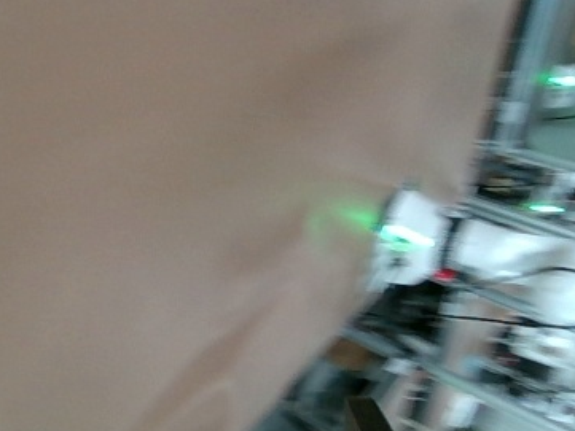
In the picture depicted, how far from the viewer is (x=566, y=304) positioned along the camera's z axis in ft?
3.82

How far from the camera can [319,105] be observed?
2.851ft

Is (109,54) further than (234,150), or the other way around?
(234,150)

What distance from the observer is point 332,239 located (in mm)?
1101

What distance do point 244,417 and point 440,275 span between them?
20.25 inches

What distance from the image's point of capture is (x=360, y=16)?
0.89 meters

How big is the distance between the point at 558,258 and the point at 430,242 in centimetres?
22.2

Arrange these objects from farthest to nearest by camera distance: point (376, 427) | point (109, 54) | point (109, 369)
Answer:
point (109, 369), point (109, 54), point (376, 427)

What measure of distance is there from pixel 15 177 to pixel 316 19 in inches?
18.22

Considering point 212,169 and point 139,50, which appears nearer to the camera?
point 139,50

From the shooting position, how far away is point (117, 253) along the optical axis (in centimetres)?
58.4

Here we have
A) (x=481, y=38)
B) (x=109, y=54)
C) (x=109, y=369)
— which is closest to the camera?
(x=109, y=54)

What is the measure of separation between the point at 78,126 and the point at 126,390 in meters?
0.34

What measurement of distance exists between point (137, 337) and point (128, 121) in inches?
10.11

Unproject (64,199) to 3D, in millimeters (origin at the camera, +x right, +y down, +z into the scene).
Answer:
(-186, -13, 496)

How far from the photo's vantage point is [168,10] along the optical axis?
1.727ft

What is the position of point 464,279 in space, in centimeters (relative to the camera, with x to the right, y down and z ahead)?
(34.3, 12.3, 128.3)

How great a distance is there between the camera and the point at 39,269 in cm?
49.8

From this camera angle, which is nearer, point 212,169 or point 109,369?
point 109,369

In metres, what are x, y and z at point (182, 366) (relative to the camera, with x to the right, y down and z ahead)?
(-0.133, 0.190, 0.778)

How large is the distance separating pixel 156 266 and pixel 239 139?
17.6 centimetres

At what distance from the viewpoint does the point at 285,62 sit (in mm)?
745

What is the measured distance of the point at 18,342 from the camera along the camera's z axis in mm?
507
